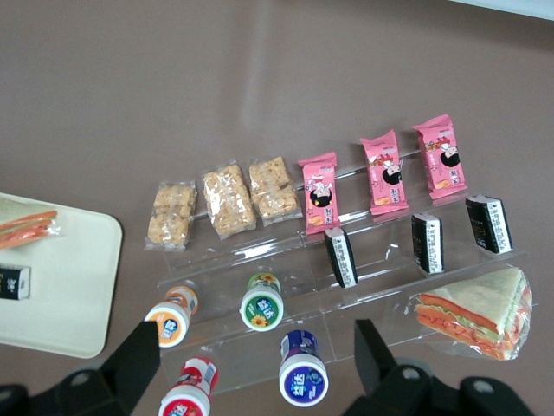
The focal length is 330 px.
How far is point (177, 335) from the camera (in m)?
0.432
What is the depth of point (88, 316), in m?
0.595
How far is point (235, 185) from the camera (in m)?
0.543
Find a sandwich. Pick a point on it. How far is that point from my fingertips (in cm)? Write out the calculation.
Where the fingertips would meet: at (259, 323), depth ≈ 15.5 cm
Sandwich: at (483, 311), depth ≈ 36.3 cm
Forward = object depth − fingertip depth = 36.3 − 15.5 = 20.8 cm
Right of the fingertips ≈ 23.3 cm
Down from the fingertips ≈ 6.0 cm
Total distance = √(forward² + right² + down²) = √(20.8² + 23.3² + 6.0²) = 31.8 cm
